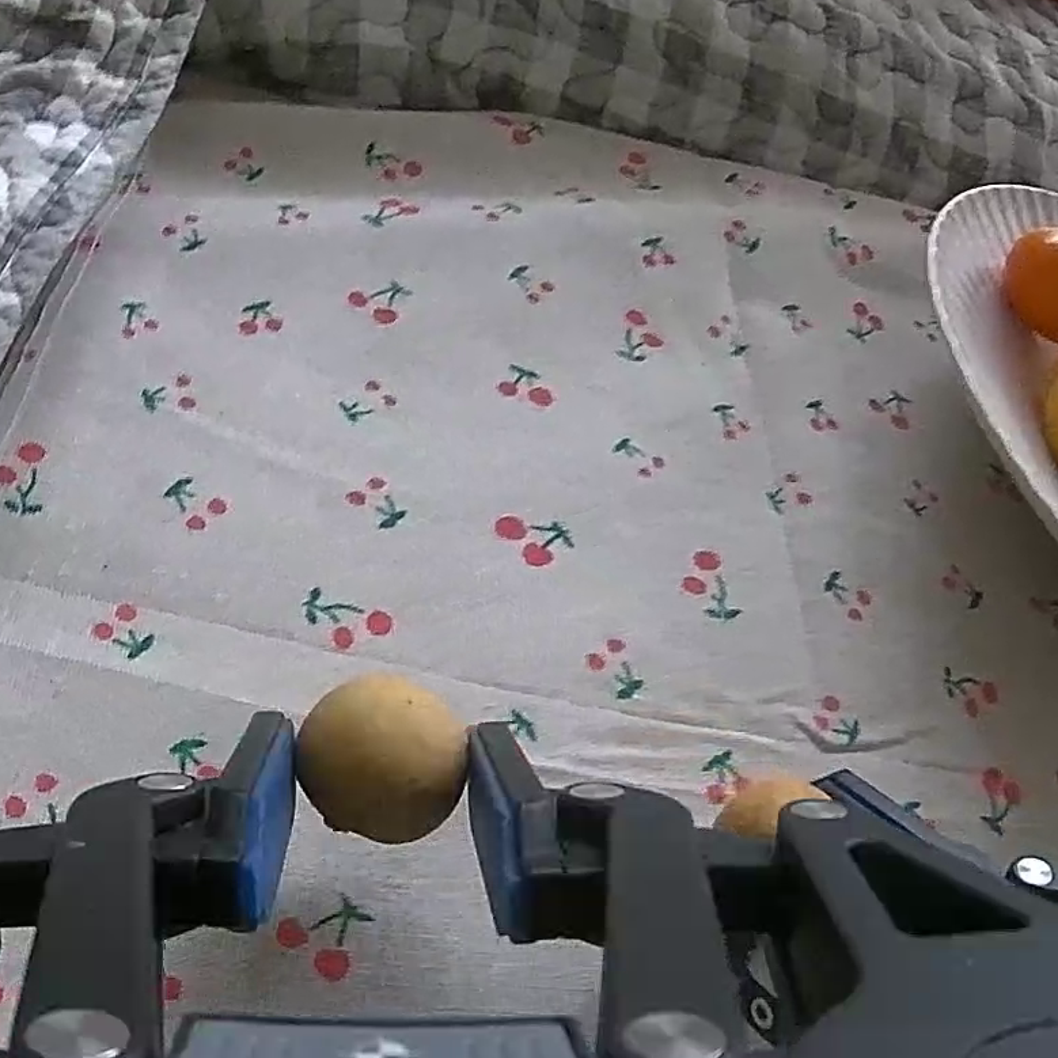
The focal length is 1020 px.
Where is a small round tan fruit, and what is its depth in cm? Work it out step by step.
Location: (382, 754)
Edge pixels: (357, 834), (405, 680)
Size in pixels = √((405 − 357)² + (834 − 680)²) = 161 px
Actual size ≈ 2.4 cm
Depth = focal length × actual size / size in pixels = 1020 × 2.4 / 161 = 15.2 cm
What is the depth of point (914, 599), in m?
0.228
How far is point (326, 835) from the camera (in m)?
0.176
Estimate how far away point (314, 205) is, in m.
0.274
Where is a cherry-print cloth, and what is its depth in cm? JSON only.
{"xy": [594, 435], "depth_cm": 24.4}
